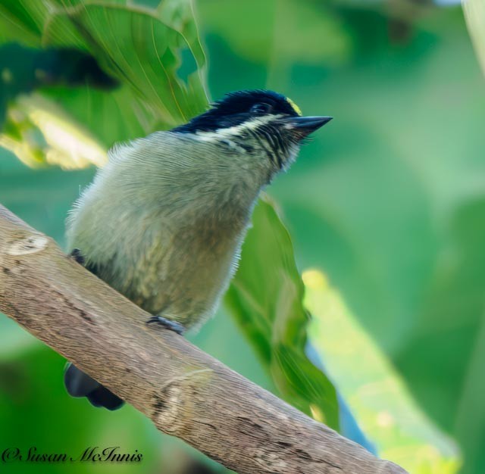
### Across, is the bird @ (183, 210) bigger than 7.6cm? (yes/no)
No

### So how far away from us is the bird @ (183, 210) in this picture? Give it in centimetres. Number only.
27.8

